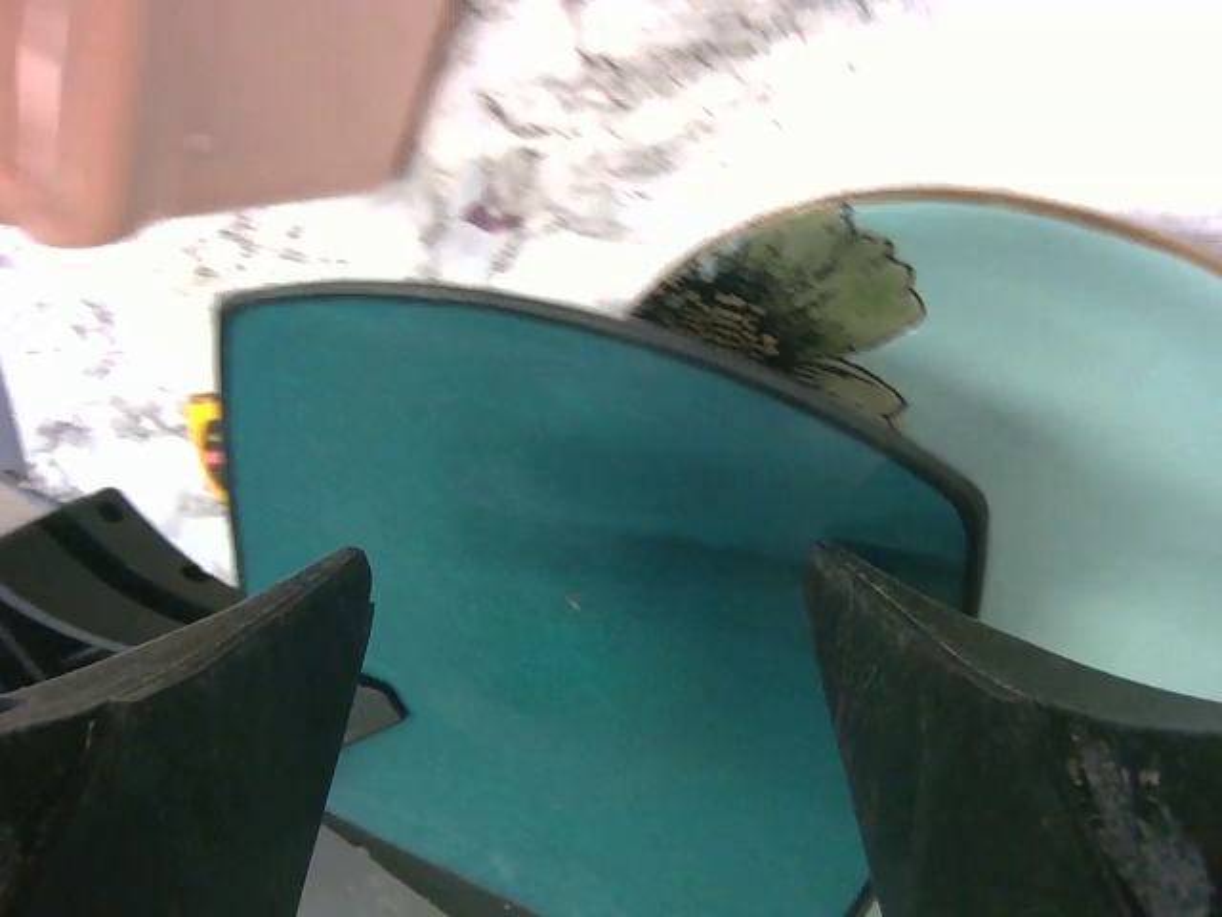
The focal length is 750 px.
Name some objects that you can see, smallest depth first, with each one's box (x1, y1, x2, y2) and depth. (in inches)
light green plate: [636, 189, 1222, 701], 6.1 in
brown box: [0, 0, 460, 246], 6.8 in
yellow and black object: [185, 394, 229, 504], 14.5 in

